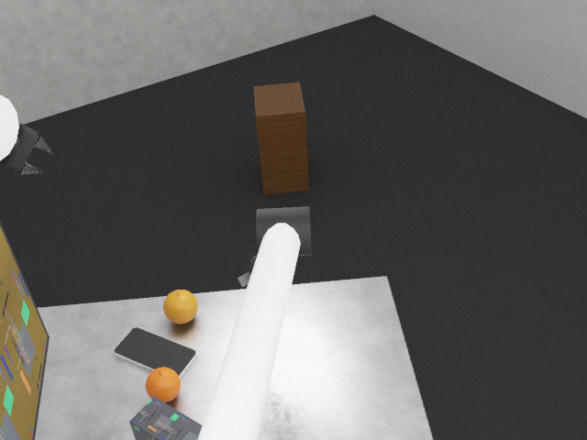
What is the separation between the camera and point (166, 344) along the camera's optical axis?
4.275ft

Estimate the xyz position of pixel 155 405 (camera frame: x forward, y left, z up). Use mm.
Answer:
(1117, 237, -319)

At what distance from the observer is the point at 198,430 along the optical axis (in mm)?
1076

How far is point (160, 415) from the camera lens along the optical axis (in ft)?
3.611

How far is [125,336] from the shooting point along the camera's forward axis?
4.344ft

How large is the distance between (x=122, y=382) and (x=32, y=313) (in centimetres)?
25.3

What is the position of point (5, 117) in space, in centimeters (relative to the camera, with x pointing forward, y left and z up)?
(99.0, 44.3, 15.8)

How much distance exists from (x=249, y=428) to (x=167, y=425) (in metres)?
0.484

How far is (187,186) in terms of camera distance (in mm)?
2875

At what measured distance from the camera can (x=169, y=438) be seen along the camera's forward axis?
3.496 ft

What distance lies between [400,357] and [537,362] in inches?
38.16

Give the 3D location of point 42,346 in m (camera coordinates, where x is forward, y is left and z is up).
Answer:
(1.103, 0.429, -0.217)

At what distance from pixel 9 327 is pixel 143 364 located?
358mm

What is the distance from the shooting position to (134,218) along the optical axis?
2.715m

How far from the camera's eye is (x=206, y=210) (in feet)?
8.965

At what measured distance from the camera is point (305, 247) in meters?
1.012

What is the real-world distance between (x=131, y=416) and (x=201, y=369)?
0.512 ft

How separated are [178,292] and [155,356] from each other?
135 millimetres
